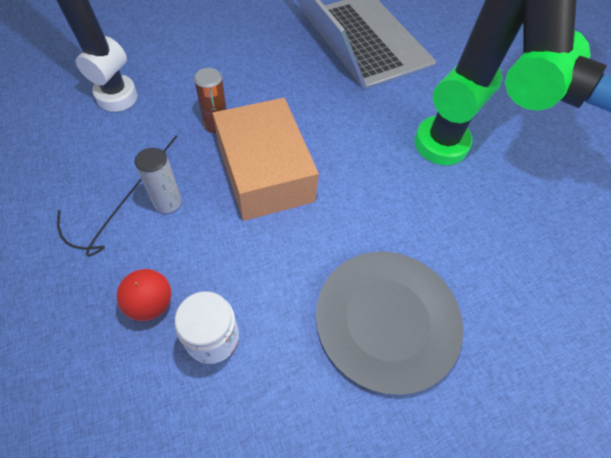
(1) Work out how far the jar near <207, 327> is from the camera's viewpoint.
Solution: 61.9 cm
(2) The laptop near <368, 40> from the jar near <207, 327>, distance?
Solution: 83.1 cm
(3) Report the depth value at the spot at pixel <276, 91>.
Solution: 100.7 cm
